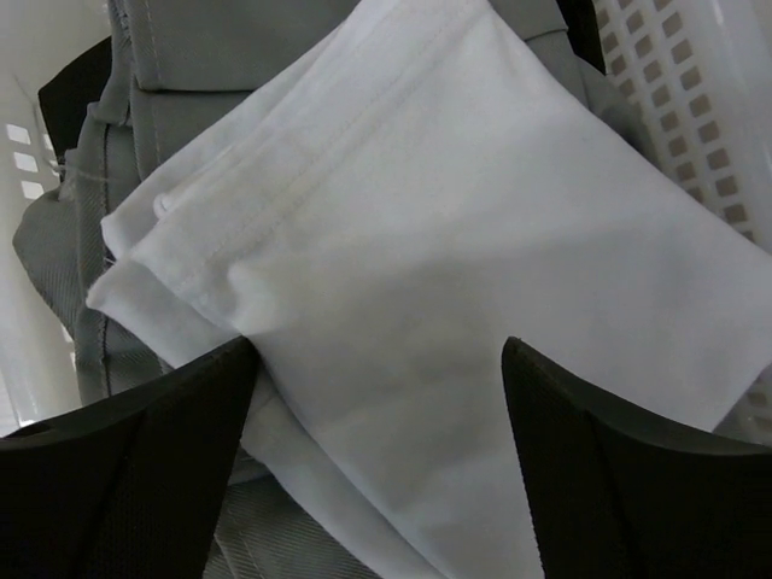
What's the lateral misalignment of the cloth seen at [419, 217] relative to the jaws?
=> 1.3 centimetres right
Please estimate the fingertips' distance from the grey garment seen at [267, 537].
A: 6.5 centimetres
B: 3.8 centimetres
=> A
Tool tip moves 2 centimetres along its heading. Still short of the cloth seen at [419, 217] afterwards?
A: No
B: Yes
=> B
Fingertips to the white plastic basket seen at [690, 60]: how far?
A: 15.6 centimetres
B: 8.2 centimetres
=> A
